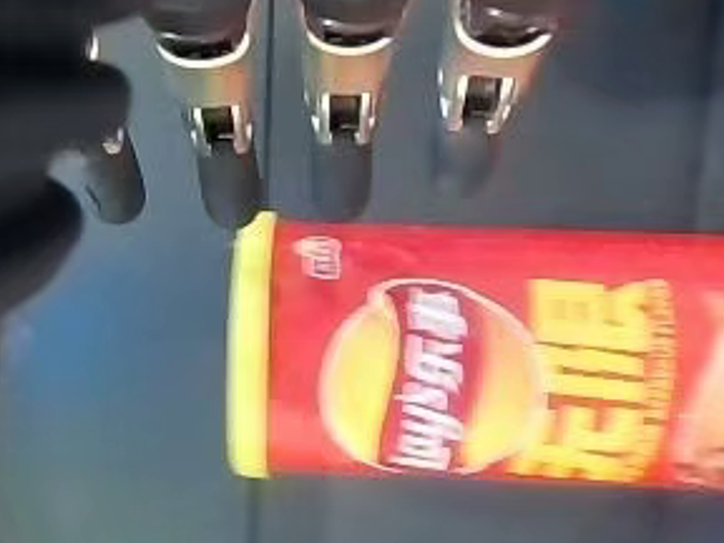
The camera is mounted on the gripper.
Q: The surface at column 370, row 448 and the surface at column 438, row 189: which one is nearer to the camera?
A: The surface at column 370, row 448
Q: Which of these is closer to the viewer: the surface at column 534, row 358 or the surface at column 705, row 74?
A: The surface at column 534, row 358
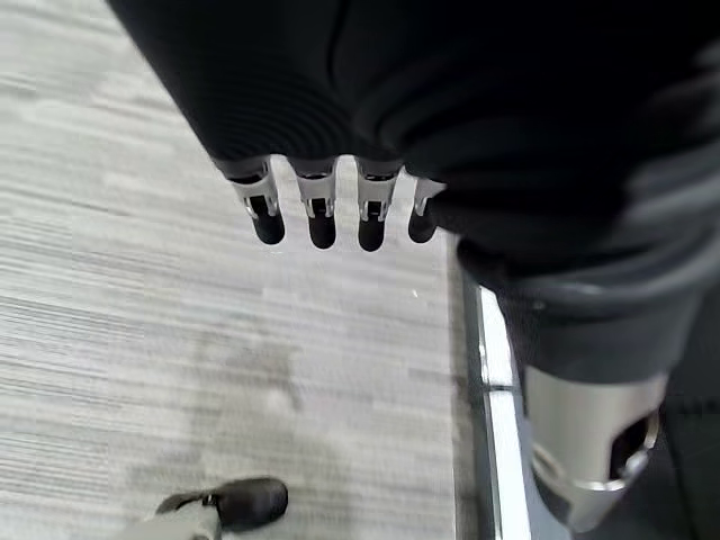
Q: The surface at column 178, row 186 and the surface at column 341, row 439: which one is nearer to the camera?
A: The surface at column 341, row 439
Q: Which of these is closer to the viewer: the surface at column 306, row 117 or the surface at column 95, row 294?
A: The surface at column 306, row 117
